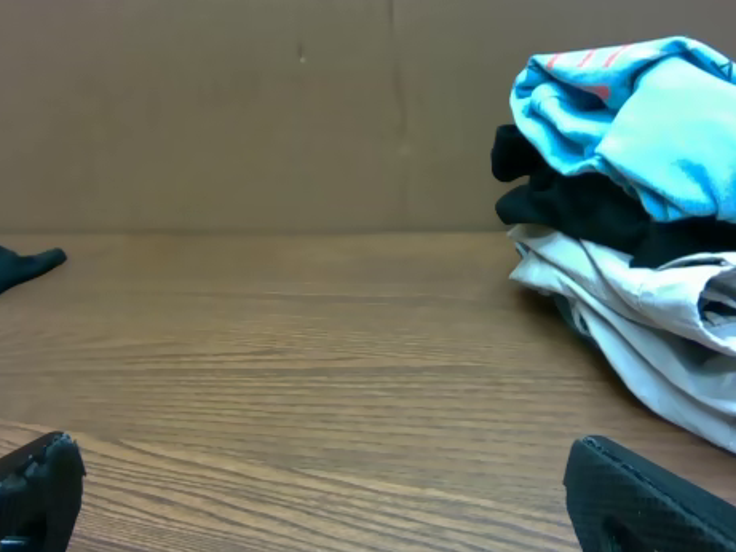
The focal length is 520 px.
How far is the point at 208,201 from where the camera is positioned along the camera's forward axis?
68.4 centimetres

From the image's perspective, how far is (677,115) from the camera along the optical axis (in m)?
0.305

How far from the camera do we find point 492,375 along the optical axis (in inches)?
15.65

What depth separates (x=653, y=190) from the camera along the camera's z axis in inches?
12.25

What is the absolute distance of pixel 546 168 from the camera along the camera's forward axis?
1.323 feet

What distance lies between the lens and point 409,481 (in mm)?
318

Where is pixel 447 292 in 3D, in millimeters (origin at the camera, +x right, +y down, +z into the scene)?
(76, 16, 509)

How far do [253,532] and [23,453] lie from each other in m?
0.248

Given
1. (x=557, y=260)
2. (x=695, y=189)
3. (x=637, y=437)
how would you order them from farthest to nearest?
1. (x=557, y=260)
2. (x=637, y=437)
3. (x=695, y=189)

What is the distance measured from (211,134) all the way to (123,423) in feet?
1.239

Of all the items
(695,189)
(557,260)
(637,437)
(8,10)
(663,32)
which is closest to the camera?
(695,189)

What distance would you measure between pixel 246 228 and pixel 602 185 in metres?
0.464

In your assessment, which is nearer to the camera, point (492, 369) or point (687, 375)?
point (687, 375)

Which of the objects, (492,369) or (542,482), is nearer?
(542,482)

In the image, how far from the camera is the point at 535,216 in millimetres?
413

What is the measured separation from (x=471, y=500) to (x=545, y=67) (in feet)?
0.997

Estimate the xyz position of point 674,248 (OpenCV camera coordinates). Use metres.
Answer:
(0.181, -0.017, 0.322)

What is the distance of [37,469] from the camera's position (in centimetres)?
7.6

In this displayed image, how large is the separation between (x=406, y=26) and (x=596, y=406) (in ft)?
1.266

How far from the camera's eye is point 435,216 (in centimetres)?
62.6

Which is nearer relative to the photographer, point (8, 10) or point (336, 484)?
point (336, 484)

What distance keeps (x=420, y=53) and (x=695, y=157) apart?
30.7 centimetres

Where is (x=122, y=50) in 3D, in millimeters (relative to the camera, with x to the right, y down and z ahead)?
(-292, -269, 586)
